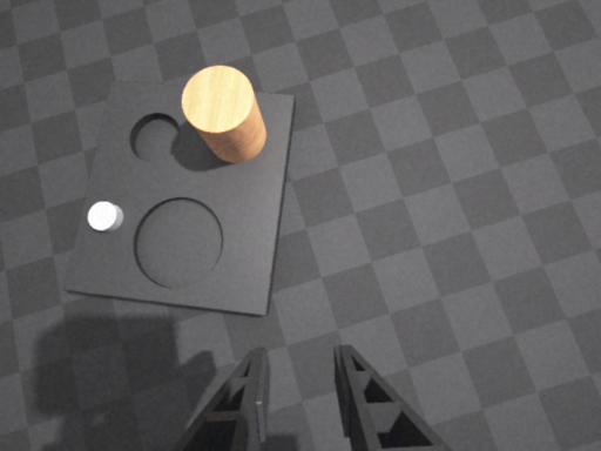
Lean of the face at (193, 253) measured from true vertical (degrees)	90°
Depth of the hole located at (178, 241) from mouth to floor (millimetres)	4 mm
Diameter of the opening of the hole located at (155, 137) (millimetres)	30 mm
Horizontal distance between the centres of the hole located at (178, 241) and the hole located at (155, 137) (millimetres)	62 mm
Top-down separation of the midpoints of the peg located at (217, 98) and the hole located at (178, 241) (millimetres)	67 mm
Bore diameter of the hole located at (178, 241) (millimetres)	49 mm
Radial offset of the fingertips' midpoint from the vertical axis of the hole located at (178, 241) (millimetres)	83 mm
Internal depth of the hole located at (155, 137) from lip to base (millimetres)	7 mm
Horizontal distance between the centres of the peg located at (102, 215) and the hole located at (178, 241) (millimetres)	41 mm
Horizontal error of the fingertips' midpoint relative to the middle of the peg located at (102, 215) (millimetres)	123 mm
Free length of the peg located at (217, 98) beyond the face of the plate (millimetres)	38 mm
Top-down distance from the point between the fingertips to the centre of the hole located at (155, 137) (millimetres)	136 mm
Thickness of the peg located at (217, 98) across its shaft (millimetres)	32 mm
